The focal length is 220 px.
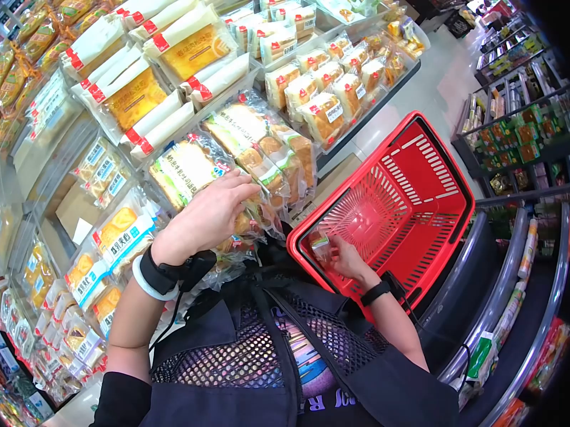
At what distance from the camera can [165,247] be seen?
0.207 m

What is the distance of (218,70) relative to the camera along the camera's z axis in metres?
0.308

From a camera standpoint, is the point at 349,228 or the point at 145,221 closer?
the point at 145,221

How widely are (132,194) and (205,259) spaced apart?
0.185 metres

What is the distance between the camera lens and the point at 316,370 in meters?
0.174

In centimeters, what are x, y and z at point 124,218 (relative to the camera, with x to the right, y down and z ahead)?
(-25.5, 0.9, 28.3)

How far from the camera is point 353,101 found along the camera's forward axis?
43.8cm

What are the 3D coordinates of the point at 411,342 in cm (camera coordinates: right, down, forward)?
(23.4, 23.0, 29.5)

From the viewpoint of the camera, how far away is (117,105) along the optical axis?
231 millimetres

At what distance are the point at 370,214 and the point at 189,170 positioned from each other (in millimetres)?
536

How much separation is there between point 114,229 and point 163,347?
0.204 metres

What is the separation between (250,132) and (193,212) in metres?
0.216

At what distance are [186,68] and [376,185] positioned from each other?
0.614 m

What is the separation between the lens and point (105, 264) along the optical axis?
27.7cm

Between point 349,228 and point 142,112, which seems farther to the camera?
point 349,228

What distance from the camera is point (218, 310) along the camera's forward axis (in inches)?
8.77

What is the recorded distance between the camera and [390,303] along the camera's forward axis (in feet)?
1.191

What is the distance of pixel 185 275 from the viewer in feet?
0.835

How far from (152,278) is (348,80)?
0.518 meters

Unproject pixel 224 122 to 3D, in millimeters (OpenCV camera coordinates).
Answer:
(-109, -168, 369)
